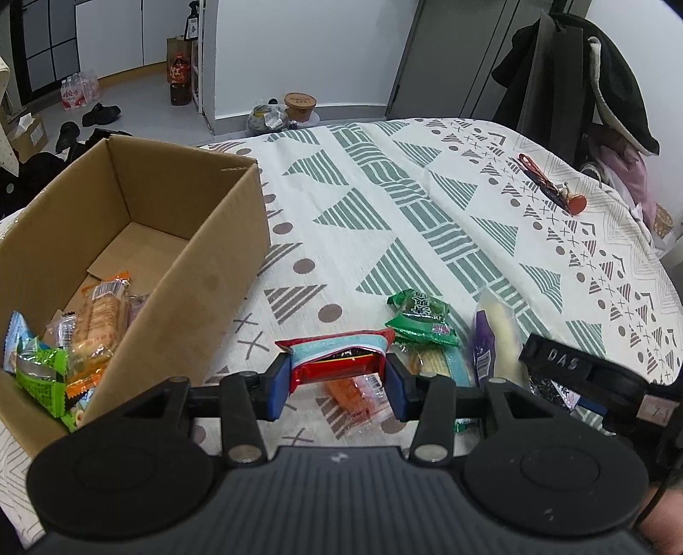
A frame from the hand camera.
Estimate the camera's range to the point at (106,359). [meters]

0.144 m

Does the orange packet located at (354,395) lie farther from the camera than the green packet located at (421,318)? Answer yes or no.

no

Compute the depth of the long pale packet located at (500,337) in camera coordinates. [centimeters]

19.5 cm

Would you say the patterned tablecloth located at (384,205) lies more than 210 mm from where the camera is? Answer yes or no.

yes

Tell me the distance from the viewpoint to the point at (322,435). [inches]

7.1 in

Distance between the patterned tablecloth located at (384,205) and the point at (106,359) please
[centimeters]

29.0 cm

